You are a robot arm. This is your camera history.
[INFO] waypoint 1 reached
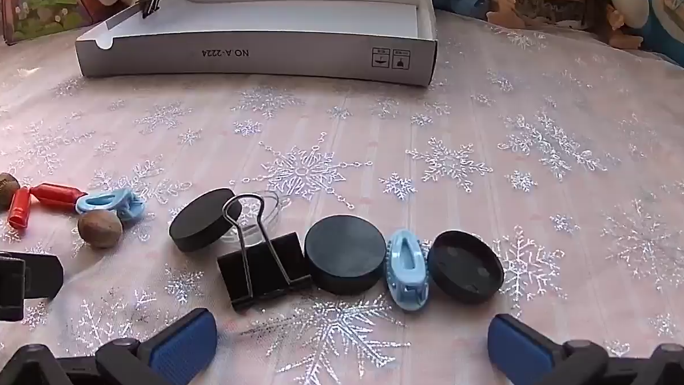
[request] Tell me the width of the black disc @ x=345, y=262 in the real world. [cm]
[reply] 3.2
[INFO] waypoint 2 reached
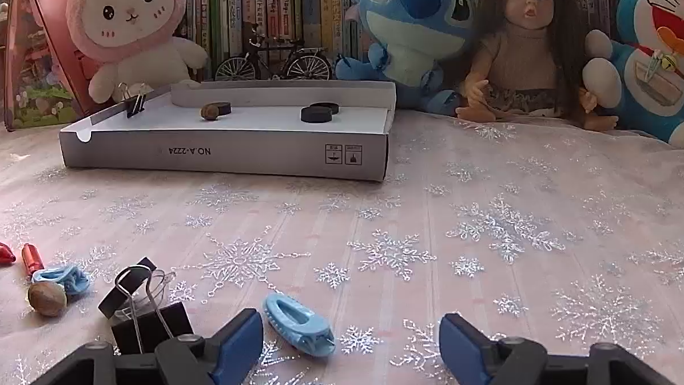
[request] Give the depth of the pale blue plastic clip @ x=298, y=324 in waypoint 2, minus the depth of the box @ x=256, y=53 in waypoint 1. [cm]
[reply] -12.3
